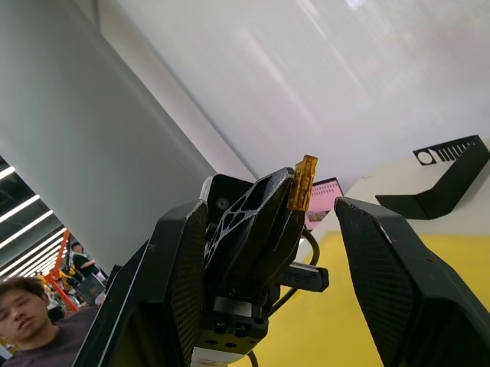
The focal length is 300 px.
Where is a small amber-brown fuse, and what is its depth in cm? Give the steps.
Location: (305, 184)
Opposite edges: (297, 210), (308, 155)
Span in pixels = √((308 − 297)² + (210 − 155)²) = 56 px
Physical span ≈ 1.8 cm
Distance = focal length × physical span / span in pixels = 300 × 1.8 / 56 = 9.6 cm
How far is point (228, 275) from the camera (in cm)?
11.8
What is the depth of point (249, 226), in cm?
10.5
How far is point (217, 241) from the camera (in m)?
0.129
